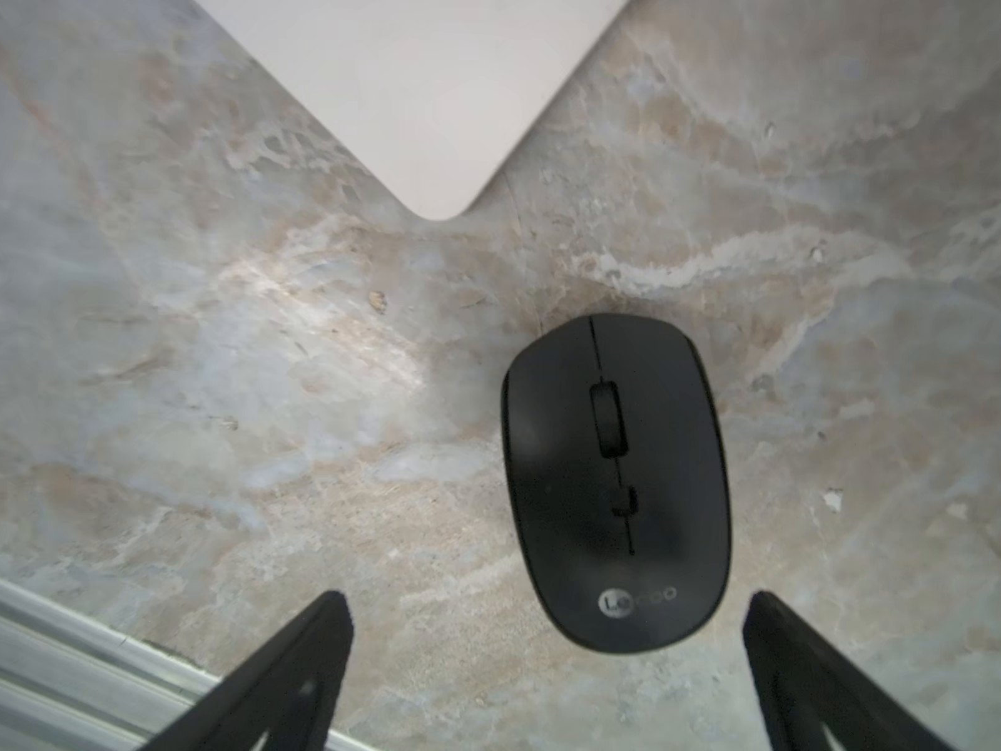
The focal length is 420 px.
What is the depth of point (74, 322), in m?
0.12
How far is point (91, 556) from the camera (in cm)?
14.4
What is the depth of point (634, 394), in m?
0.11
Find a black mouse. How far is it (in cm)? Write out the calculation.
Pixel: (614, 455)
Edges: (590, 316), (645, 649)
Size in the image = √((645 - 590)² + (649 - 316)²) = 338 px
True size ≈ 8.6 cm
Distance from the camera = focal length × true size / size in the image = 420 × 8.6 / 338 = 10.7 cm
